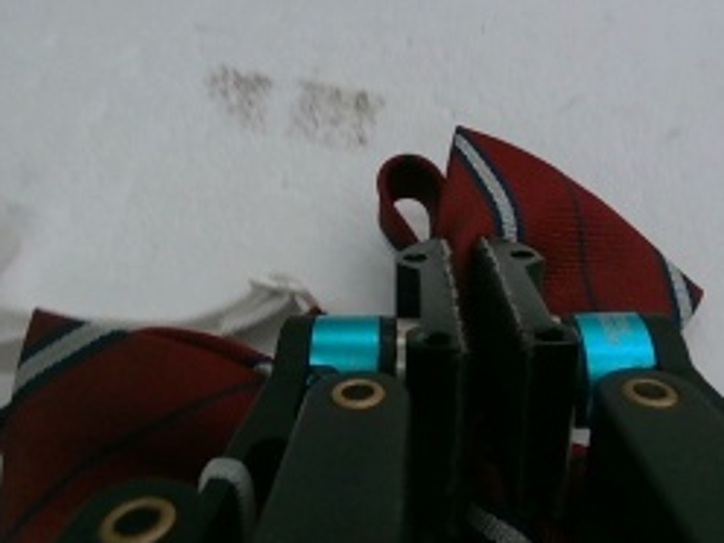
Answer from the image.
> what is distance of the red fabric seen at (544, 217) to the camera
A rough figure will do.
Looks like 11 centimetres.
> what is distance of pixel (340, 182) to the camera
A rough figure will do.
Looks like 16 centimetres.
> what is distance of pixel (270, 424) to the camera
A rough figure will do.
Looks like 7 centimetres.
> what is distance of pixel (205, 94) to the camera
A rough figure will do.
Looks like 18 centimetres.
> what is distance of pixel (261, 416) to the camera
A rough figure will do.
Looks like 7 centimetres.
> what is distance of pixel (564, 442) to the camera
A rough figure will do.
Looks like 8 centimetres.
